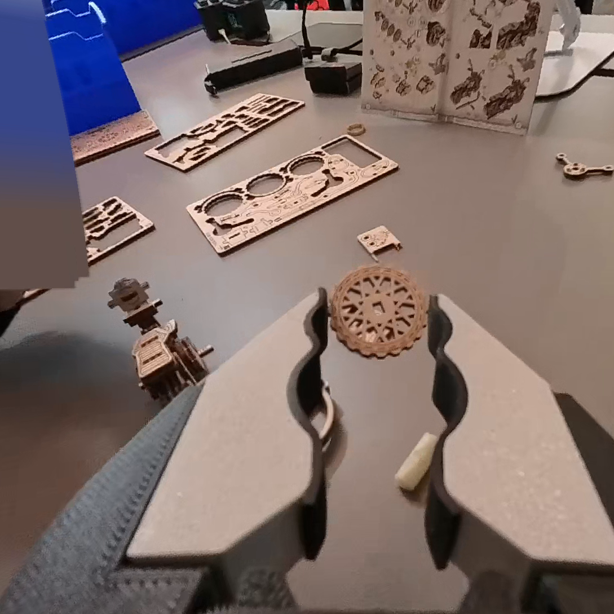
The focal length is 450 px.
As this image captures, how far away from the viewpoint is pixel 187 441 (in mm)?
84

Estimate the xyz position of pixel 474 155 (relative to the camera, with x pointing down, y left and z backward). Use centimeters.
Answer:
(-12.4, -14.1, -36.7)

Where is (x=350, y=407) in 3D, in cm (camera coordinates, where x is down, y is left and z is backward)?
(5.1, -2.3, -22.3)

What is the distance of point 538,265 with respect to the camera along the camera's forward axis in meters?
0.255

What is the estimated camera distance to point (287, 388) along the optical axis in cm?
9.4

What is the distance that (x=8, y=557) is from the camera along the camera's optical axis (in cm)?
22.2

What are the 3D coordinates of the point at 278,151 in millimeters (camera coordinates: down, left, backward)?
(-150, 22, -469)

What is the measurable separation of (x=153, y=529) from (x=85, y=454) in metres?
0.211

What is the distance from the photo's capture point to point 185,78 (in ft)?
2.448

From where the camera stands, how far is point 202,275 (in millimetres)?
346

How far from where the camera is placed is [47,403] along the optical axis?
292 mm

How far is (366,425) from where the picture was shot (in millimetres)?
212

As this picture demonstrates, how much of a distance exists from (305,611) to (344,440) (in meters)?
0.162

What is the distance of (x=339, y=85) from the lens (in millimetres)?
536
